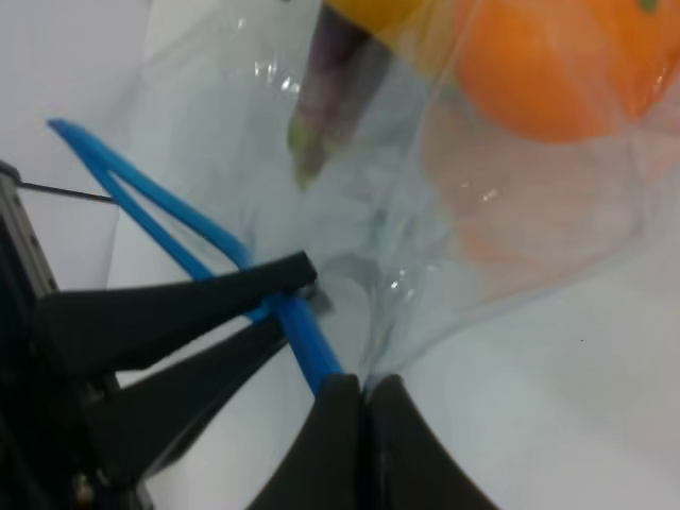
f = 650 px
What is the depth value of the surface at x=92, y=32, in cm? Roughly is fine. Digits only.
72
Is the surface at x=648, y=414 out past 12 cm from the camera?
yes
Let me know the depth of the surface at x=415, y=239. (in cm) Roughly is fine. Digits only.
32
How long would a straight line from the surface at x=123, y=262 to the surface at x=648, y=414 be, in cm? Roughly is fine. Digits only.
55
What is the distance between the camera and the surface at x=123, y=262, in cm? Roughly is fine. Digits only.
66
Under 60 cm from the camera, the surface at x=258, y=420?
yes
